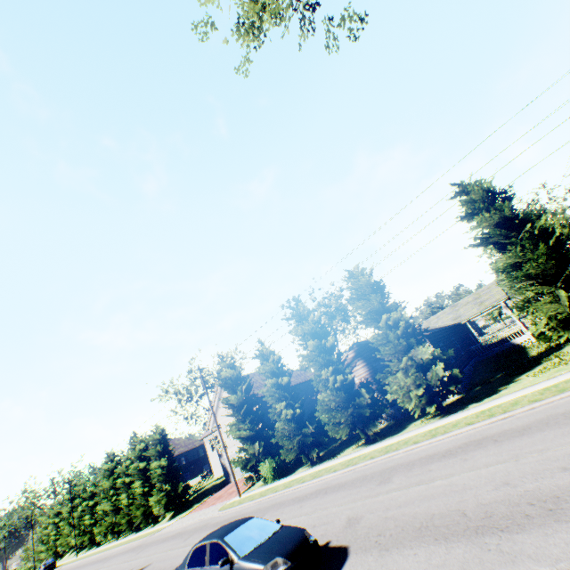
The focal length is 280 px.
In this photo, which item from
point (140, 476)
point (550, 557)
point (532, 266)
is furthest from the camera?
point (140, 476)

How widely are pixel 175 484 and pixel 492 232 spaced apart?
41.9 m

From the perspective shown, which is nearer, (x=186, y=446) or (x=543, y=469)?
(x=543, y=469)

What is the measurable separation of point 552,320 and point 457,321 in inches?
629

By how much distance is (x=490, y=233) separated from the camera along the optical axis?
1523 cm

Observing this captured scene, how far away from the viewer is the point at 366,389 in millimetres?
21109

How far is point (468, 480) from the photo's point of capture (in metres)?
7.93

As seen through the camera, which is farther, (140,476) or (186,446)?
(186,446)

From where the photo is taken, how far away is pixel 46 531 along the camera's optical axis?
208 ft

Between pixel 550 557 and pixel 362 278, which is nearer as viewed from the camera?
pixel 550 557

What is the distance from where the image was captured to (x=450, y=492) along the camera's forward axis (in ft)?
25.5

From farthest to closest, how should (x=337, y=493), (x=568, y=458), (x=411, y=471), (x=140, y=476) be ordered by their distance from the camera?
(x=140, y=476) → (x=337, y=493) → (x=411, y=471) → (x=568, y=458)

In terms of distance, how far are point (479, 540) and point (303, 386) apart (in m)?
35.8

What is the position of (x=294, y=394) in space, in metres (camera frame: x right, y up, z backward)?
(0.82, -9.51, -24.84)

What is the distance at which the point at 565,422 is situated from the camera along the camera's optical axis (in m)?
8.41

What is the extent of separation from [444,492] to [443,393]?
32.3 ft

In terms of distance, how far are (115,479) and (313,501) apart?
153ft

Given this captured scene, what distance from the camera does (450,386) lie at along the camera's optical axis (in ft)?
52.5

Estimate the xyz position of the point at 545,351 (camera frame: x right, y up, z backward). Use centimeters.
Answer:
(1827, -465, -1998)

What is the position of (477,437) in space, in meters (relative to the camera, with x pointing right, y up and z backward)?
(7.26, -5.75, -10.73)

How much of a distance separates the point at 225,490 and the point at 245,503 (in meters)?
14.5

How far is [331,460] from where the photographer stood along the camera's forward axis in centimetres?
1981

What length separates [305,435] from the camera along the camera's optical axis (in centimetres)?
2255
